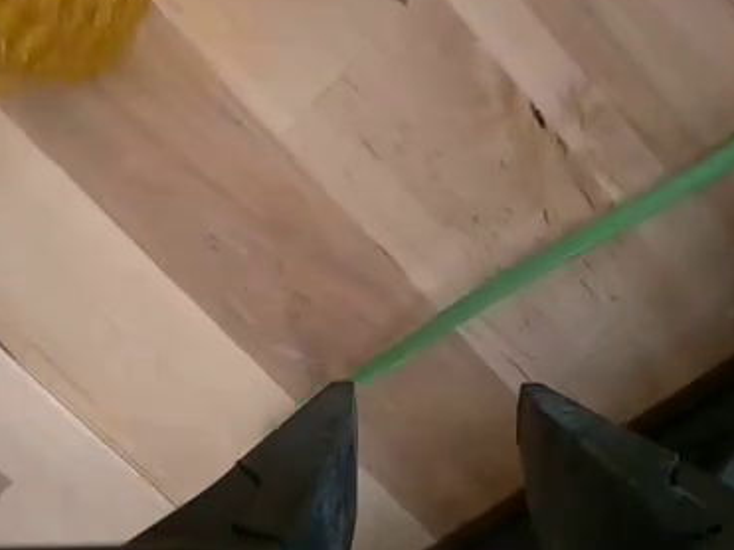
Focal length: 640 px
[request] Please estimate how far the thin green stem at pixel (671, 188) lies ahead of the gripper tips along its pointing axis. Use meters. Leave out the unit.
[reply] 0.032
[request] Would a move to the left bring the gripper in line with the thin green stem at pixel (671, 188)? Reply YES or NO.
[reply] NO.
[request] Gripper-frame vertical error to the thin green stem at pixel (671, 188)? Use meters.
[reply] up by 0.031
